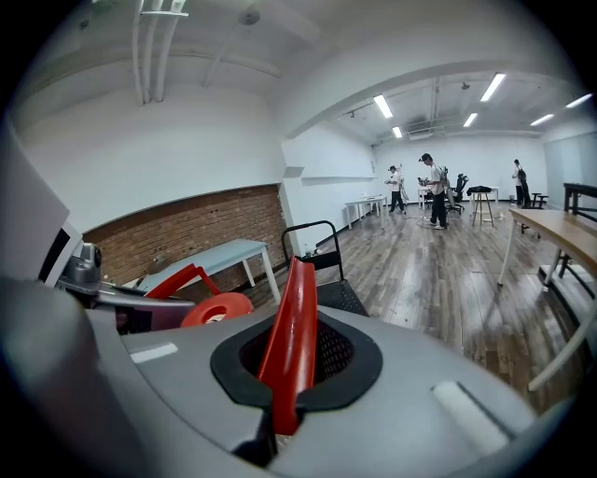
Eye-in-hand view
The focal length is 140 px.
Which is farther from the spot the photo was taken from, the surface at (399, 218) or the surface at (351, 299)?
the surface at (399, 218)
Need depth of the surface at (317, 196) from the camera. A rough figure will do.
roughly 2.8 m
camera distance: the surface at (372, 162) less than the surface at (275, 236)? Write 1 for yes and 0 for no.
0
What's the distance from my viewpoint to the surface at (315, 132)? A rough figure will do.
roughly 2.7 m
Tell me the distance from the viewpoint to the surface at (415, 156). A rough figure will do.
roughly 4.0 m
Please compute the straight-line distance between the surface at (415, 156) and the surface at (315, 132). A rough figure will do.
roughly 4.3 m
